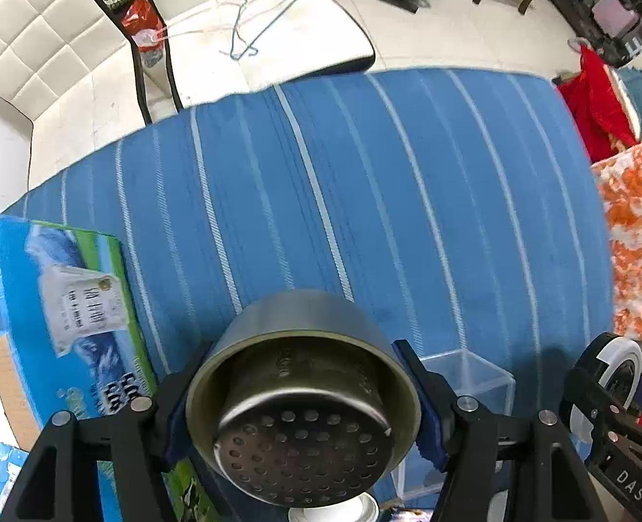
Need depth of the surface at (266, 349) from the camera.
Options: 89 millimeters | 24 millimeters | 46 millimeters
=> 89 millimeters
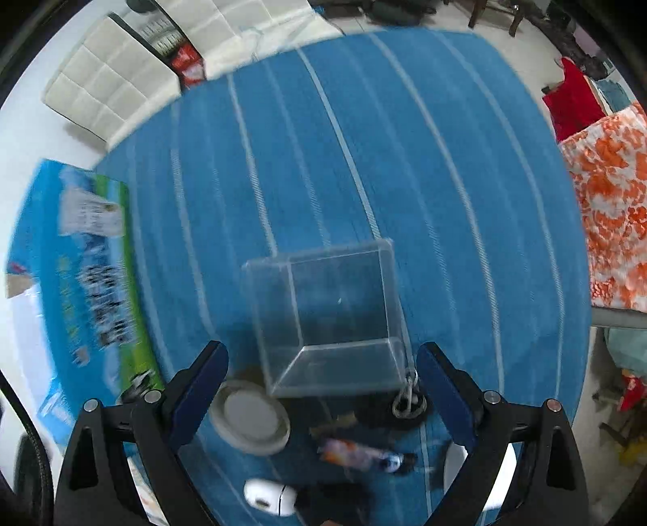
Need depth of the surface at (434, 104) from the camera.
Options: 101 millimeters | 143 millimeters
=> 143 millimeters
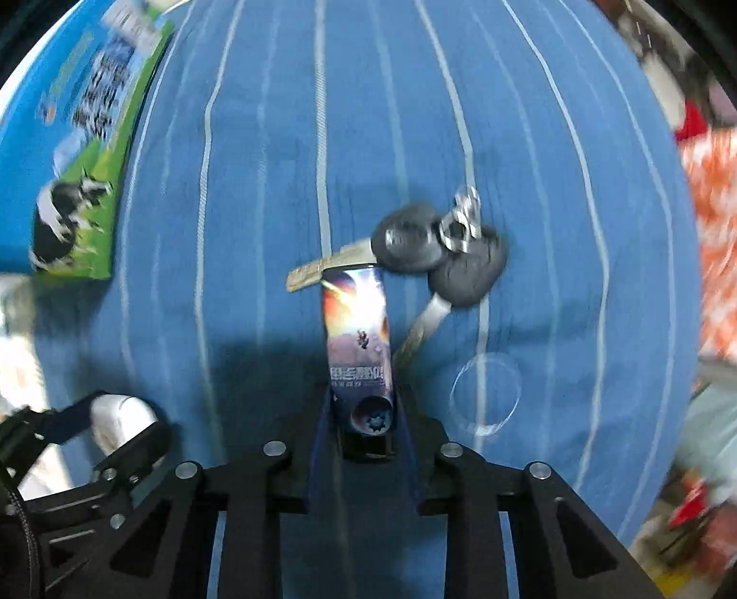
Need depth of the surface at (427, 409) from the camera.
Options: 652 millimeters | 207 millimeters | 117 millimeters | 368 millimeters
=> 117 millimeters
